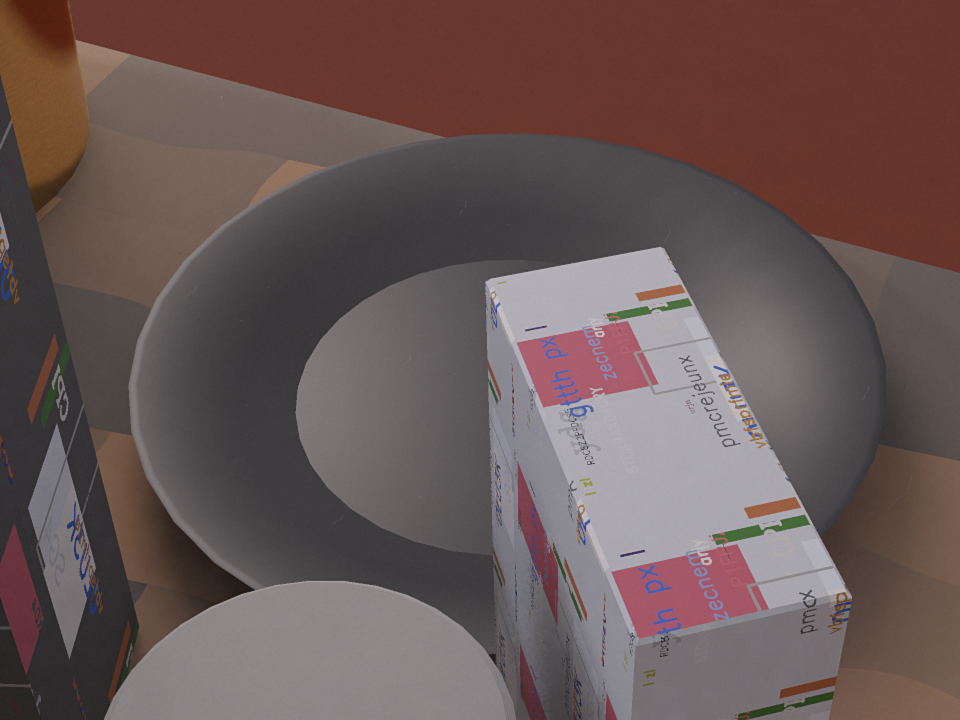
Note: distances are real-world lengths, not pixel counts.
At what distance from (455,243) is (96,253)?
0.437 feet

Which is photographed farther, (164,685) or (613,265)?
(613,265)

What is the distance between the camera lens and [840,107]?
6.939 ft

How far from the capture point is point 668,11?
228.5 cm

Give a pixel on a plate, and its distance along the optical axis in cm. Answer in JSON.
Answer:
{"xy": [379, 359], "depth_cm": 58.8}

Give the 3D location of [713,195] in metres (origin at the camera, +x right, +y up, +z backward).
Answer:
(0.084, 0.059, -0.622)

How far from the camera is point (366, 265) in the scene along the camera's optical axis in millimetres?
619

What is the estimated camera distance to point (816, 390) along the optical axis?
555mm

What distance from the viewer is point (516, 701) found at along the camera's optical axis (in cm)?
41.6

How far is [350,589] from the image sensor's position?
0.34 metres

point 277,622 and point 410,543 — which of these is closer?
point 277,622

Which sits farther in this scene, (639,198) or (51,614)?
(639,198)

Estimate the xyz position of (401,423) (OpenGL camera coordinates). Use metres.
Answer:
(-0.026, -0.021, -0.565)

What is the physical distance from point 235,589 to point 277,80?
68.08 inches

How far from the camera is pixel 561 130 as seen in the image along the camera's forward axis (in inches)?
82.44

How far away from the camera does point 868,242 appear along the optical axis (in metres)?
1.92

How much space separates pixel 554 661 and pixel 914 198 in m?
1.71

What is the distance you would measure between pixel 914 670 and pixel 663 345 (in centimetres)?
20.4
